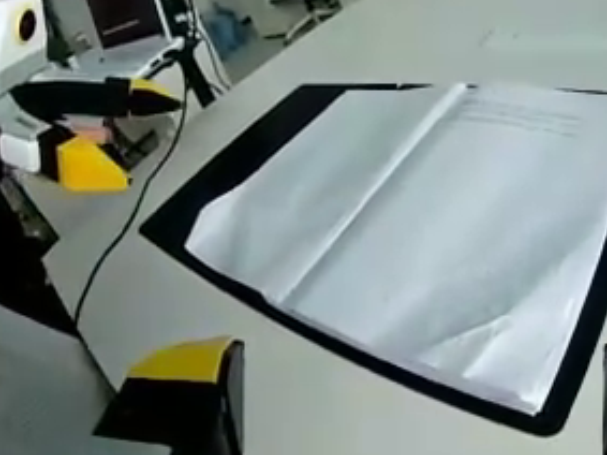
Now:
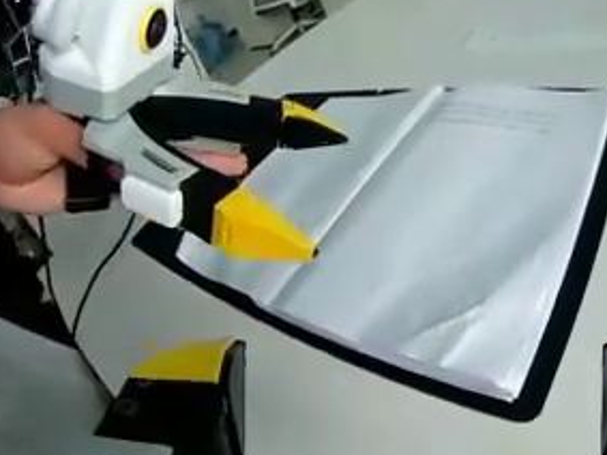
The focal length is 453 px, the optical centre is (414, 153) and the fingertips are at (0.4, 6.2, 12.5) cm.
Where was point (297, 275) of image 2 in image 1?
[311, 274]
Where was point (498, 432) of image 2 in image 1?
[518, 445]
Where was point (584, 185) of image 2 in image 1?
out of view
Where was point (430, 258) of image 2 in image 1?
[451, 262]
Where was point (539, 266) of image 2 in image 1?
[565, 275]
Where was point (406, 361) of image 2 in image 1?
[424, 369]
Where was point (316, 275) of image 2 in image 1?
[331, 275]
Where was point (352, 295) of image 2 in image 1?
[369, 298]
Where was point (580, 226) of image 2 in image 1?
out of view
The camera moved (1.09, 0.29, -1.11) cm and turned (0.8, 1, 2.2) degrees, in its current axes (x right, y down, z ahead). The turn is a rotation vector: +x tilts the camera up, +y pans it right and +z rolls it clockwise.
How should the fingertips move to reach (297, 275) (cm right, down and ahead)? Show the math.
Match in image 1: (311, 274)
Lens distortion: too large to triangulate
Estimated depth: about 32.0 cm
Right of the camera: about -8.7 cm
Down from the camera: about 9.1 cm
From the fingertips = (right, down, depth) - fingertips = (-8.7, 9.1, 32.0) - (0.4, 6.2, 12.5) = (-9.1, 2.9, 19.5) cm
Between the fingers? no
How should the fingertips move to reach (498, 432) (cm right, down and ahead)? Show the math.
Match in image 1: (518, 445)
Lens distortion: too large to triangulate
Estimated depth: about 19.4 cm
Right of the camera: about 4.2 cm
Down from the camera: about 14.0 cm
From the fingertips = (right, down, depth) - fingertips = (4.2, 14.0, 19.4) - (0.4, 6.2, 12.5) = (3.8, 7.8, 6.9) cm
Between the fingers? no
